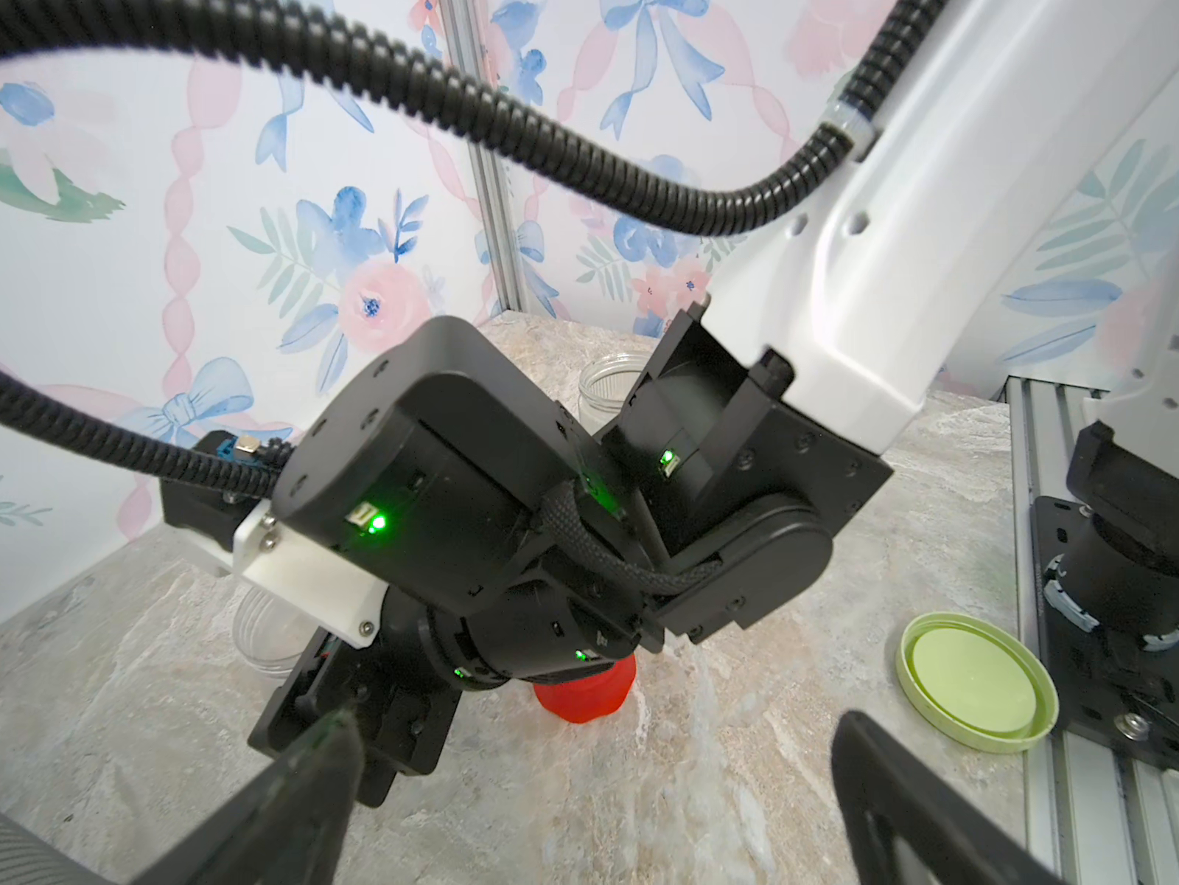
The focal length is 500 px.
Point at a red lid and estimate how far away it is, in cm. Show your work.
Pixel: (585, 698)
Edge pixels: (545, 708), (633, 681)
Size in pixels = sqrt((633 - 545)^2 + (708 - 681)^2) = 92 px
Real size: about 5.9 cm
Depth = focal length * real size / size in pixels = 500 * 5.9 / 92 = 32.1 cm
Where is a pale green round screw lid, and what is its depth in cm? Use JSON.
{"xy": [973, 677], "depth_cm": 30.8}
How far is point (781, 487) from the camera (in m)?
0.136
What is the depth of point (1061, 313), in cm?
50.5
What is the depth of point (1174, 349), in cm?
22.8
